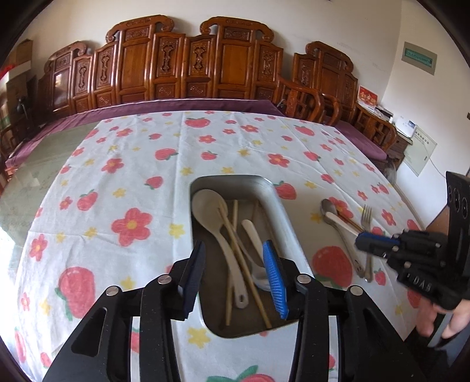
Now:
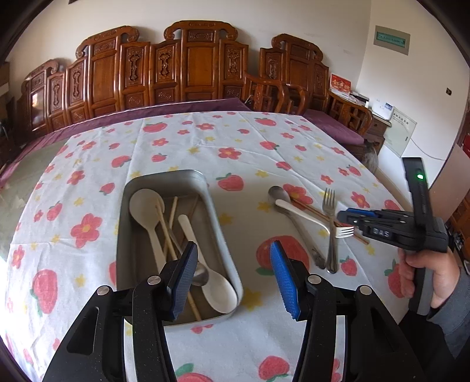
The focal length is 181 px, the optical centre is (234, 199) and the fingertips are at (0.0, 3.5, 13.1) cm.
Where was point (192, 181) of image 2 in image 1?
[256, 186]
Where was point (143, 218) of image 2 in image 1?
[206, 220]
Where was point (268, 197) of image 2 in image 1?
[320, 209]
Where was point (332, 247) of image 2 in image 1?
[369, 259]
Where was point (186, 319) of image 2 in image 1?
[255, 324]
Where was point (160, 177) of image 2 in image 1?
[224, 179]
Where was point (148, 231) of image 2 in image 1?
[214, 235]
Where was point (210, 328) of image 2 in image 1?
[275, 331]
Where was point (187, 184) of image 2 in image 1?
[250, 189]
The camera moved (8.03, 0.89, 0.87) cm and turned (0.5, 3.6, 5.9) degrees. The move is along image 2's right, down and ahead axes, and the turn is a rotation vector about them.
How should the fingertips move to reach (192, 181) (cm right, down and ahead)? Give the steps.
Same point in image 1: (256, 186)
Lens distortion: small
With the camera's turn undone = (256, 186) rotated by (-0.5, -3.6, -5.9) degrees = (243, 186)
Shift in x = 243 - 192 = 51 px
Pixels from centre = 243 - 234 = 9 px
Depth = (focal length · move right - pixels from centre · move ahead) / shift = (181 · 8.03 - 9 · 0.87) / 51 = (1453.43 - 7.83) / 51 = 1445.6 / 51 = 28.3 cm
Right of the camera ≈ -6.7 cm
Down from the camera ≈ -3.0 cm
From the fingertips = (right, down, depth) - fingertips = (-6.7, -3.0, 28.3) - (0.0, 3.5, 13.1) = (-6.7, -6.5, 15.2) cm
Would closing now pinch that exact spot? no
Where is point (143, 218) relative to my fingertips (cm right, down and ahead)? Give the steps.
Same point in image 1: (206, 220)
Lens distortion: too large to triangulate
Depth by eye ≈ 23.5 cm
Right of the camera ≈ -13.1 cm
Down from the camera ≈ 2.7 cm
From the fingertips = (right, down, depth) - fingertips = (-13.1, 2.7, 23.5) - (0.0, 3.5, 13.1) = (-13.1, -0.8, 10.4) cm
Would closing now pinch that exact spot? no
